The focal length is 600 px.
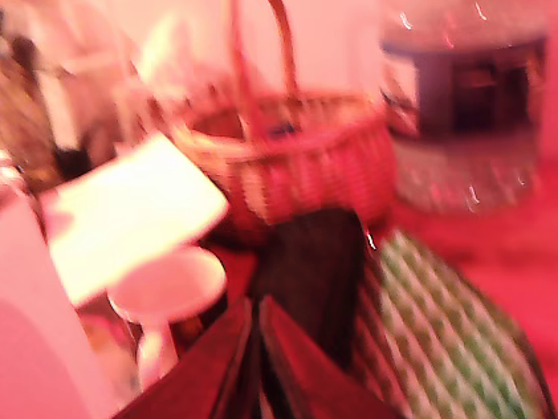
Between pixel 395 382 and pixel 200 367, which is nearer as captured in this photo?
pixel 200 367

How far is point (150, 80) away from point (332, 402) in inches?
26.90

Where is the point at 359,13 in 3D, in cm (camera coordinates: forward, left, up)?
(67.4, -9.1, 22.0)

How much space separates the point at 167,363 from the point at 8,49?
1.829 ft

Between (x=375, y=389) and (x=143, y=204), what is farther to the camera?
(x=143, y=204)

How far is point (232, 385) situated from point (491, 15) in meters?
0.505

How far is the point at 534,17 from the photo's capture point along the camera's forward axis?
1.745 feet

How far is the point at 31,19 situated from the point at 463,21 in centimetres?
53.1

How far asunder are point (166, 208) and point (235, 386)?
41.2cm

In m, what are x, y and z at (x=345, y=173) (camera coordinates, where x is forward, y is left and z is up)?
(0.542, -0.059, 0.033)

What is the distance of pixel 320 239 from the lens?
0.479 metres

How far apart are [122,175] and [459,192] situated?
33.2 centimetres

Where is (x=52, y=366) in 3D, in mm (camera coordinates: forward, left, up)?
(259, 98, -68)

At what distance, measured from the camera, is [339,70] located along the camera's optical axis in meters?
0.712

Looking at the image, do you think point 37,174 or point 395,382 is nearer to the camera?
point 395,382

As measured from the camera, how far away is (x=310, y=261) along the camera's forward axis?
45.4 cm

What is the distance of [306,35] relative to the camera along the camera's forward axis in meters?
0.703

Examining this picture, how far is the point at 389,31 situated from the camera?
22.58 inches

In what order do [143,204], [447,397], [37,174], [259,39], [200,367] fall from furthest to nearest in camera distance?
[37,174] → [259,39] → [143,204] → [447,397] → [200,367]

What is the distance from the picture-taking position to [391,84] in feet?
1.928

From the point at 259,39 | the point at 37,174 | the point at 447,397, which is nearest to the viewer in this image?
the point at 447,397

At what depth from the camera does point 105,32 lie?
2.542 feet

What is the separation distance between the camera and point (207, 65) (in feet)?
2.476
